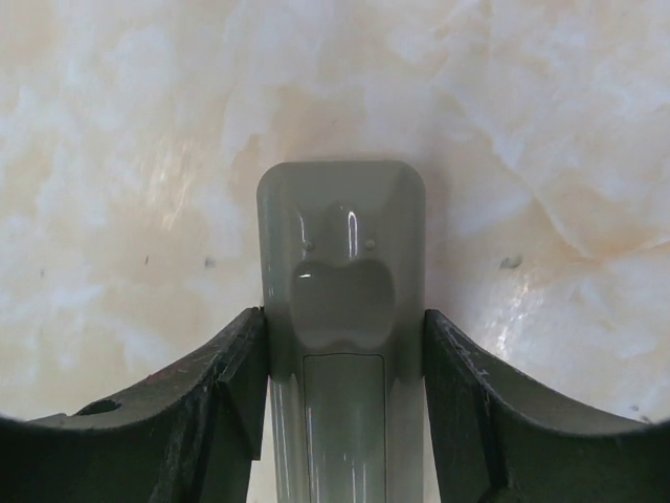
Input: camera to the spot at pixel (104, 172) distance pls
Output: 6 in.
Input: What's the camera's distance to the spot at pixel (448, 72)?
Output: 5 in.
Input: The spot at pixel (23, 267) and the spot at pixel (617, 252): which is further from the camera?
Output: The spot at pixel (23, 267).
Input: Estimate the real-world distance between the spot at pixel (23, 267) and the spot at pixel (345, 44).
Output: 5 in.
